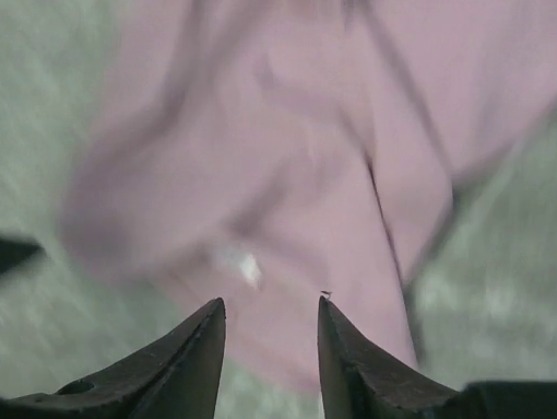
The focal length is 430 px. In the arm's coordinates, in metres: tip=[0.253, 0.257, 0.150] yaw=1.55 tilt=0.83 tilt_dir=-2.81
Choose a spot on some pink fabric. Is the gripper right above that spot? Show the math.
Pink fabric: at (301, 131)
Spot straight below the gripper: (356, 264)
Error right in the image ≈ -0.039 m
Error up in the image ≈ 0.088 m
Image right, in the arm's axes = (cos(yaw), sin(yaw)) = (cos(1.55), sin(1.55)) = (0.021, 1.000)
Image up, in the arm's axes = (-sin(yaw), cos(yaw)) = (-1.000, 0.021)
Move = error right · image right + error up · image up = -0.039 · (0.021, 1.000) + 0.088 · (-1.000, 0.021) = (-0.089, -0.037) m
Target = tip + move = (0.253, 0.257) + (-0.089, -0.037) = (0.164, 0.220) m
Length of the move = √((-0.089)² + (-0.037)²) = 0.096 m
Lined up (within 0.02 m)? 0.096 ≥ 0.02, so no
